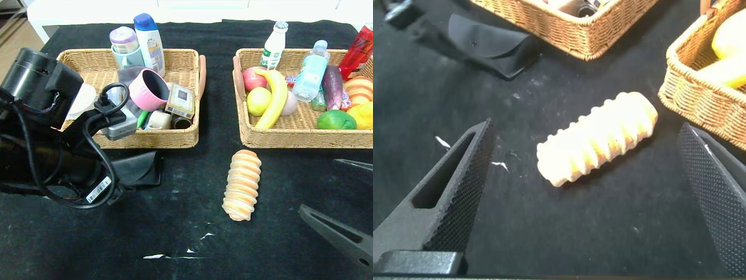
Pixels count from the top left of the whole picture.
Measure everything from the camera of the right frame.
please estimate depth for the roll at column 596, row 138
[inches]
10.6 in

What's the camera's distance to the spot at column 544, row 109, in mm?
345 mm

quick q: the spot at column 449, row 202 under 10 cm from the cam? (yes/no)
yes

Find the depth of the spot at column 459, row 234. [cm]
8.7 cm

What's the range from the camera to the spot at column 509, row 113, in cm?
35.4 cm

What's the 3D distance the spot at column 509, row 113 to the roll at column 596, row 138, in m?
0.142 m

